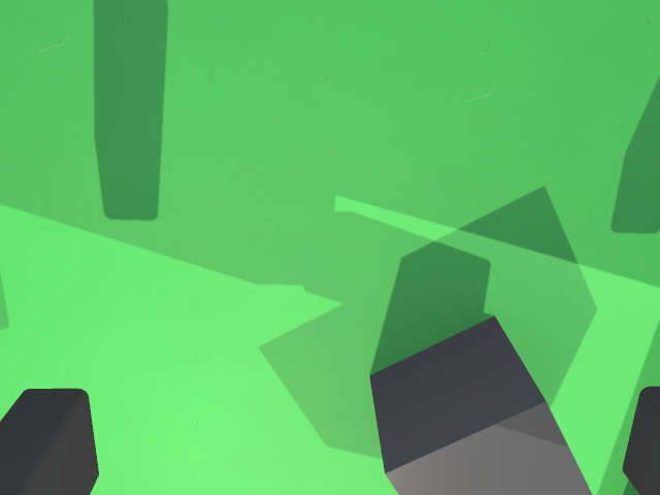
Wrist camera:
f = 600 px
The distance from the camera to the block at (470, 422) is 9.6 centimeters.
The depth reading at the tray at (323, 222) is 11.0 centimeters.
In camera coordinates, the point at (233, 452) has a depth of 12.8 centimeters.
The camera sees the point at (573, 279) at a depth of 11.5 centimeters.
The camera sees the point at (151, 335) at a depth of 11.7 centimeters.
